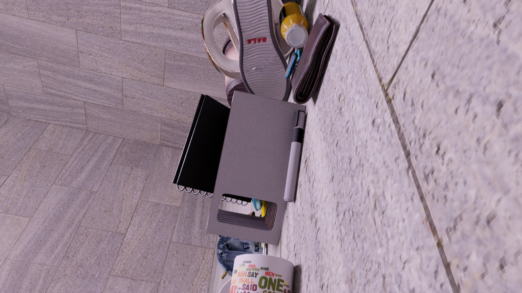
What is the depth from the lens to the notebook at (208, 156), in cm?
72.5
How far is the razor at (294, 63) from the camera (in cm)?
66.3
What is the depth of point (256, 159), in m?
0.582
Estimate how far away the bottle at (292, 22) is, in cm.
72.6
